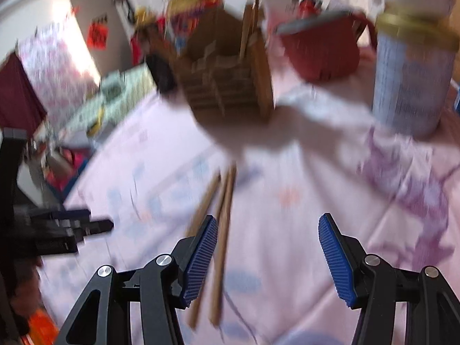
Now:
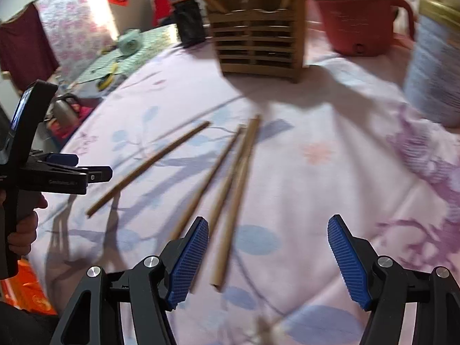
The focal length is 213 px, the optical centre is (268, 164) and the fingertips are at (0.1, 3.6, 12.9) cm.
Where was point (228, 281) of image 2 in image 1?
[222, 318]
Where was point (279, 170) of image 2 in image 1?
[255, 216]
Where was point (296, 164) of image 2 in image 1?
[271, 208]
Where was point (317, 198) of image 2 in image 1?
[292, 239]
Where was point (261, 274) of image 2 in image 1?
[249, 309]
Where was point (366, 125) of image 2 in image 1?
[335, 157]
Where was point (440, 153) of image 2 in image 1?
[412, 171]
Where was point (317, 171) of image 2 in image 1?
[290, 212]
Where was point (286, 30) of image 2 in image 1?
[248, 77]
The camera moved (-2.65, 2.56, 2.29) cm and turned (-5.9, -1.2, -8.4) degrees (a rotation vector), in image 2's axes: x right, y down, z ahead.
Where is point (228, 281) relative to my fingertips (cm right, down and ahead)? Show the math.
In image 1: (222, 318)
Lens distortion: too large to triangulate
Estimated depth: about 15.0 cm
Right of the camera: about -3.3 cm
Down from the camera: about 9.4 cm
Offset = (right, down, depth) - fingertips = (-3.3, 9.4, 15.0) - (0.1, 3.6, 12.9) = (-3.4, 5.8, 2.1) cm
Between the fingers? no
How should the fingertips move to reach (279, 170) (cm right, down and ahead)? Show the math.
In image 1: (255, 216)
Lens distortion: small
Corrected for the turn = (255, 216) rotated by (5.9, 1.2, 8.4) degrees = (254, 191)
Disparity in x = 254 - 279 = -25 px
Pixels from centre = 254 - 268 = -14 px
Depth = (focal length * move right - pixels from centre * move ahead) / disparity = (213 * (-2.65) - (-14) * 2.29) / (-25) = (-564.45 - (-32.06)) / (-25) = -532.39 / (-25) = 21.3 cm
Right of the camera = (x - centre x) * depth / focal length = (279 - 268) * 21.3 / 213 = 1.1 cm
Down from the camera = (y - centre y) * depth / focal length = (170 - 164) * 21.3 / 213 = 0.6 cm
Offset = (right, down, depth) - fingertips = (1.1, 0.6, 21.3) - (0.1, 3.6, 12.9) = (1.0, -3.0, 8.4) cm
Between the fingers? no
